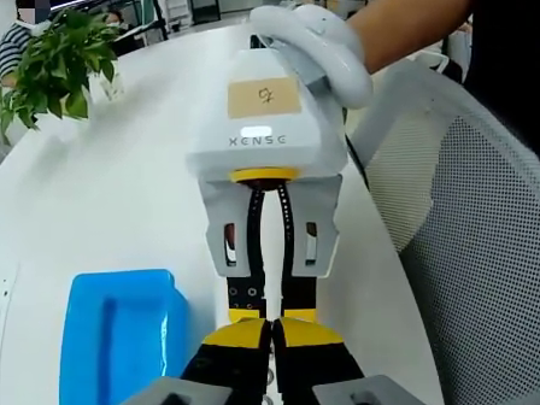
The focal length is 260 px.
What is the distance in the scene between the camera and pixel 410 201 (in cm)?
27.9

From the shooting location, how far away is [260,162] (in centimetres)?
8.7

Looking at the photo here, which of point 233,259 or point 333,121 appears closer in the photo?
point 333,121

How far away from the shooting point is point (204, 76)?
0.655 m

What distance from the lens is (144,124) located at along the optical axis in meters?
0.497

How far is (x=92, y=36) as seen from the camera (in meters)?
0.392

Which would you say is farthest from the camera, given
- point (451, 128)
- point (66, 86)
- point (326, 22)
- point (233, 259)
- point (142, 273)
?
point (66, 86)

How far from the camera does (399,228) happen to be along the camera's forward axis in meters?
0.289

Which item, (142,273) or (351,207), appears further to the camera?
(351,207)

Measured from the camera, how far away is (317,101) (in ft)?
0.321

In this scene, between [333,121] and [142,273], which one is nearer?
[333,121]

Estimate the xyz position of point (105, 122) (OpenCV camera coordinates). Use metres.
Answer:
(-0.438, -0.214, 0.553)

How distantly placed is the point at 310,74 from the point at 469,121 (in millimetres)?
235

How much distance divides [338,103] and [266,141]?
4.8 cm

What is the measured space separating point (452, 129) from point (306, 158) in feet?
0.809

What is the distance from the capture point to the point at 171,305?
0.187 metres

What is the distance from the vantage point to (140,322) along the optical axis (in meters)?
0.216

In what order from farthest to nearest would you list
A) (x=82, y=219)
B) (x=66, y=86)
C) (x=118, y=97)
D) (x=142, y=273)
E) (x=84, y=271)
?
(x=118, y=97), (x=66, y=86), (x=82, y=219), (x=84, y=271), (x=142, y=273)

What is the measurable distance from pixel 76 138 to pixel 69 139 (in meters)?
0.038

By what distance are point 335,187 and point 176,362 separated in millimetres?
181

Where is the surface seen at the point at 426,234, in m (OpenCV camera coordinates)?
(0.178, 0.036, 0.250)

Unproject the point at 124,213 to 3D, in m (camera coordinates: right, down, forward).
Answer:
(-0.208, 0.016, 0.323)

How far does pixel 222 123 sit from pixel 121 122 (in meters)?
0.595
